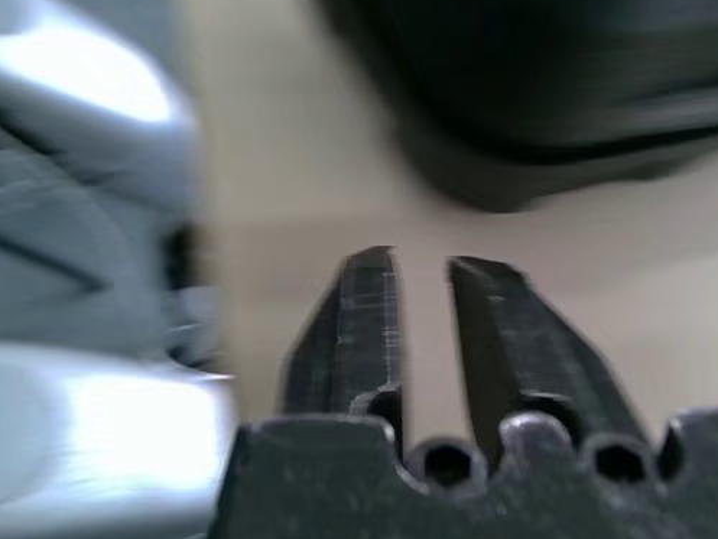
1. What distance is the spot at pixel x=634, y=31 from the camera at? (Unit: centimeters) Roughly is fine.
It's roughly 11 cm from the lens.
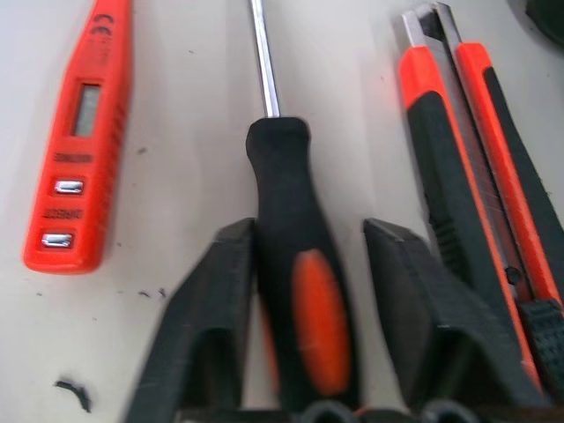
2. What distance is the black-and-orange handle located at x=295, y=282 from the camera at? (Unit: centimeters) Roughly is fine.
It's roughly 8 cm from the lens.
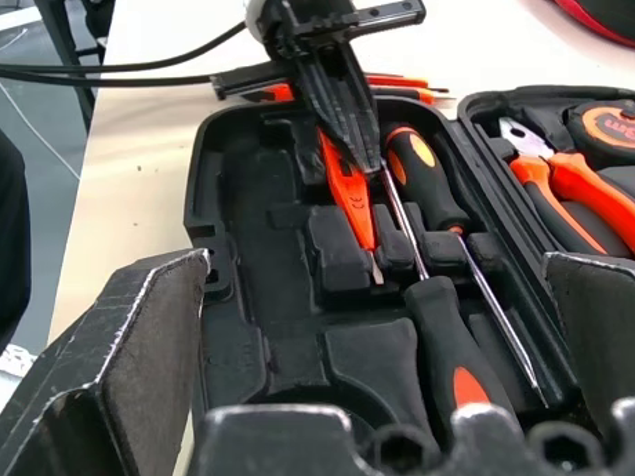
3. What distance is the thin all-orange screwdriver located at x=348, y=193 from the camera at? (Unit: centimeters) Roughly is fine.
It's roughly 26 cm from the lens.
